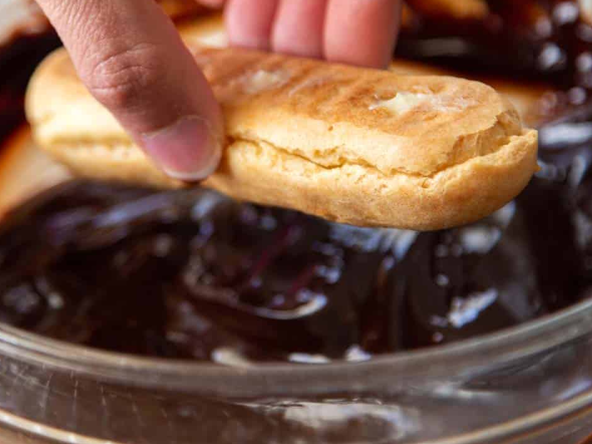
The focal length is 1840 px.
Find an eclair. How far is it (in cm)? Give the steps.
Location: (315, 137)
Opposite edges: (26, 106), (531, 160)
Size in the image = √((531 - 26)² + (160 - 106)²) = 508 px
Actual size ≈ 11.3 cm
Distance from the camera = focal length · actual size / size in the image = 1840 · 11.3 / 508 = 40.9 cm
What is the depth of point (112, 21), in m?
0.38
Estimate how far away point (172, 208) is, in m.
0.52
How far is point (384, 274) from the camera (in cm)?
46.3
